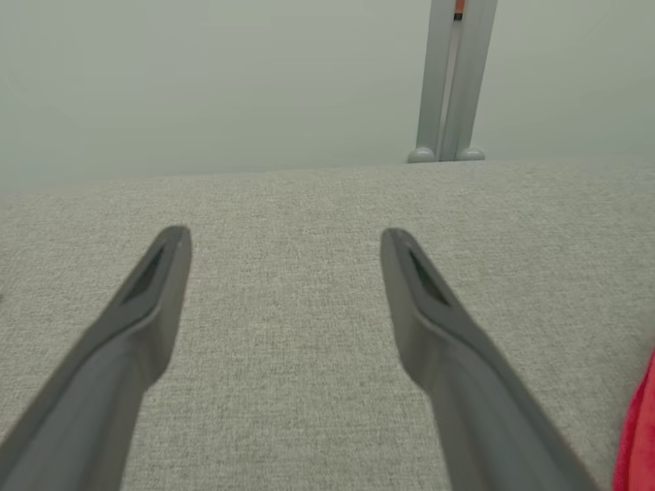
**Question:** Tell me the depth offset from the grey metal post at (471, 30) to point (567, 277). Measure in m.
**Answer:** -0.341m

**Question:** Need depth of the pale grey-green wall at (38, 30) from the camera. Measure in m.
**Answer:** 0.549m

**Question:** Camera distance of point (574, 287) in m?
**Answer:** 0.259m

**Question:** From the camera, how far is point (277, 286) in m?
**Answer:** 0.257m

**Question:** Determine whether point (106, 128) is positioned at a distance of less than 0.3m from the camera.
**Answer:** no

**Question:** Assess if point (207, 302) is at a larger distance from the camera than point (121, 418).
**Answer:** yes

